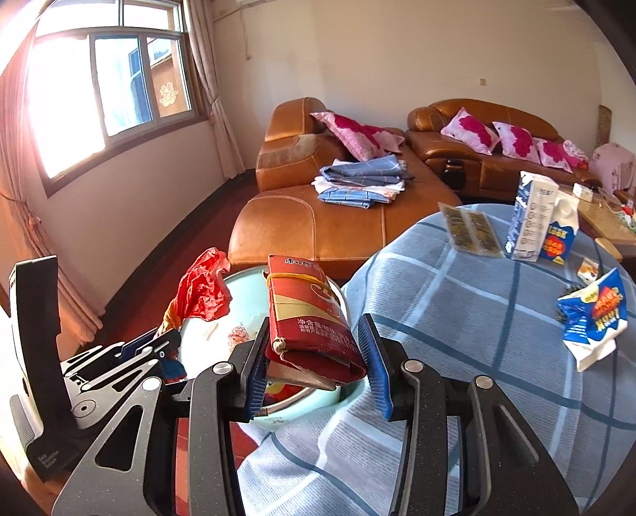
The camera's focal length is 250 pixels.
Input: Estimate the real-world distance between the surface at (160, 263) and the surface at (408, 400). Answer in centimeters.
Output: 187.5 cm.
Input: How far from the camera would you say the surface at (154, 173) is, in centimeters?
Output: 148.6 cm.
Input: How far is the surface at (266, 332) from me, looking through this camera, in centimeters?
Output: 9.8 cm.
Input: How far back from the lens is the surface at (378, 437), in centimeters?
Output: 15.0 cm.
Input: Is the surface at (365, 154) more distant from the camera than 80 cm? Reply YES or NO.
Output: YES.
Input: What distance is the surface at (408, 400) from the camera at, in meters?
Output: 0.062 m.
